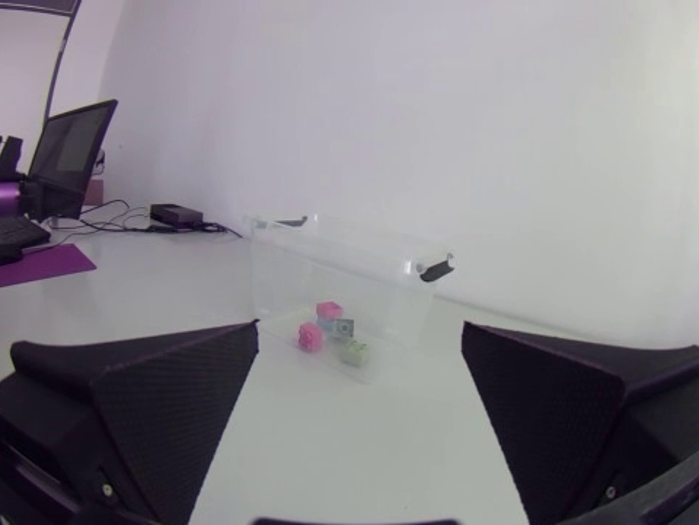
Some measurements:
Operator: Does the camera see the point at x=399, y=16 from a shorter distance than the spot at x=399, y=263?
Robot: no
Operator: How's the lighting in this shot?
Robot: It's bright, with the white wall and table looking washed out.
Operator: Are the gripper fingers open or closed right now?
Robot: They're open, with a wide gap between them.
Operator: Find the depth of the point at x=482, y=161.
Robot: Roughly 70.8 centimeters.
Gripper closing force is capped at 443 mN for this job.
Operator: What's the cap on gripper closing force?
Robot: It's capped at 443 mN.
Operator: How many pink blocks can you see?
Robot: There are two pink blocks.
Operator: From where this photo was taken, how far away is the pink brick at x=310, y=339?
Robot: Depth: 45.7 centimeters.
